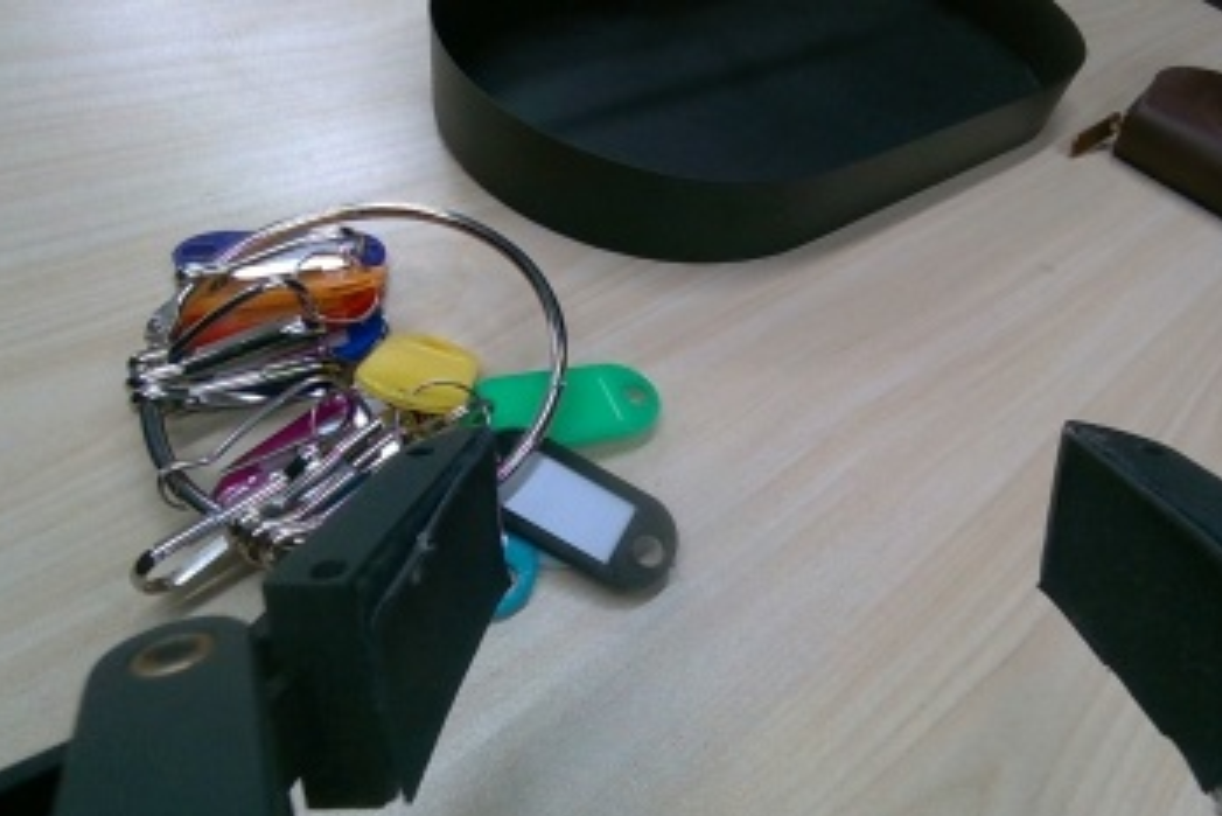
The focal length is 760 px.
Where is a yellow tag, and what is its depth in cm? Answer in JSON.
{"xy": [418, 372], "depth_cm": 16.4}
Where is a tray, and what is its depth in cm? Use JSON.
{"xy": [691, 131], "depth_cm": 26.9}
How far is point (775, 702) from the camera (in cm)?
15.2
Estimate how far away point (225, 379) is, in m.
0.157
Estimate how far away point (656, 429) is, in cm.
18.7
